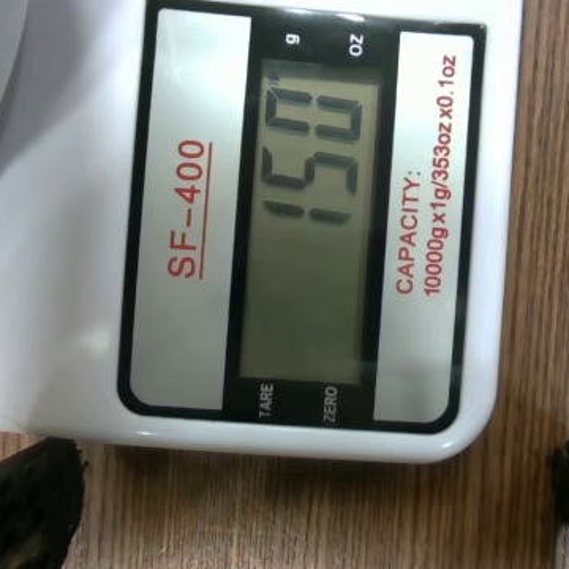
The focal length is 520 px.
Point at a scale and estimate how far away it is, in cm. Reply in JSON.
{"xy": [207, 283], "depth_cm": 8.4}
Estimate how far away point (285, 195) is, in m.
0.084
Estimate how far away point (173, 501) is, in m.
0.105
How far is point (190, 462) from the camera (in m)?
0.105
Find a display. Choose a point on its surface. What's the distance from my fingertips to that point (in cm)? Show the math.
Where the fingertips would meet: pixel (327, 468), depth ~ 9.5 cm
Display: pixel (308, 236), depth ~ 8.4 cm
Ahead = object depth - fingertip depth = 8.4 - 9.5 = -1.1 cm
Right of the fingertips ~ -0.3 cm
Down from the fingertips ~ -4.2 cm
Total distance = sqrt(ahead**2 + right**2 + down**2) = sqrt((-1.1)**2 + (-0.3)**2 + (-4.2)**2) = 4.4 cm
